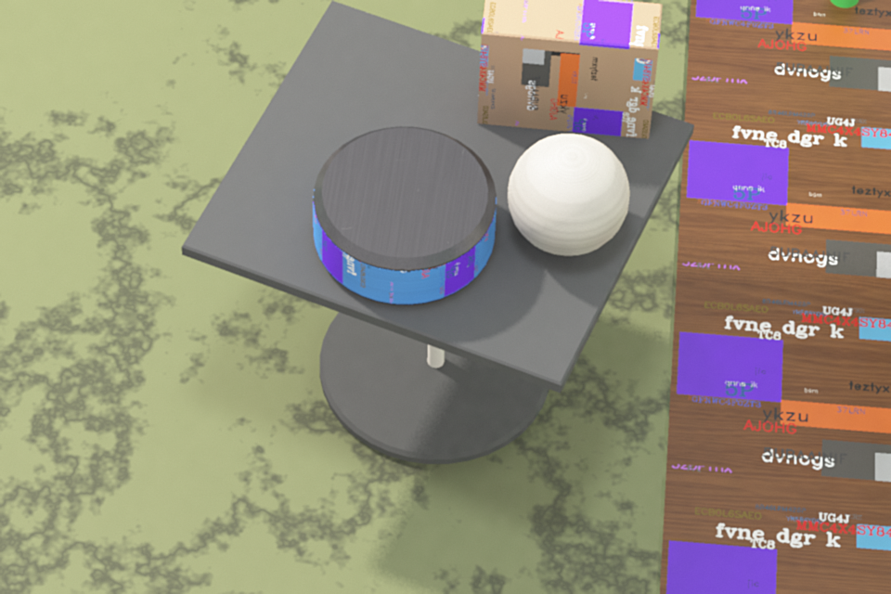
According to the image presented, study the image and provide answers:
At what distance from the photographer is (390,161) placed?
159.4 cm

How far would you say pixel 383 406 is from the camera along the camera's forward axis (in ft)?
5.677

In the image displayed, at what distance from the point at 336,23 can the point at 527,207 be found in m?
0.176

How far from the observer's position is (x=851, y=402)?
2867mm

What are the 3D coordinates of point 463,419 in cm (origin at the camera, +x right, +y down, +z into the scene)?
(0.9, 6.2, 172.7)

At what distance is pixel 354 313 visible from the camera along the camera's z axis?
1.589 meters

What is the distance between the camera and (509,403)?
173.3 centimetres

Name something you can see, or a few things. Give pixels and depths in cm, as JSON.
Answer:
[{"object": "ball", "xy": [568, 194], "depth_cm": 156.5}]

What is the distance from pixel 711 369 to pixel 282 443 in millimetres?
1199

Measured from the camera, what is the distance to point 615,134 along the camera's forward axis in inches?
64.94

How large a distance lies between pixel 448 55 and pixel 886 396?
4.145ft

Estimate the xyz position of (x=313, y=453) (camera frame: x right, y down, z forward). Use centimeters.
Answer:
(-6.7, 7.9, 172.2)

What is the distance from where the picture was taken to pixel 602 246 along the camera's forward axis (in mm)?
1611

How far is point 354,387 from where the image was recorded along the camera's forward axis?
68.38 inches

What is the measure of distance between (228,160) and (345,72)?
7.07 inches

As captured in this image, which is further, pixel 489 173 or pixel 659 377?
pixel 659 377

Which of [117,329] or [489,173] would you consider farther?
[117,329]
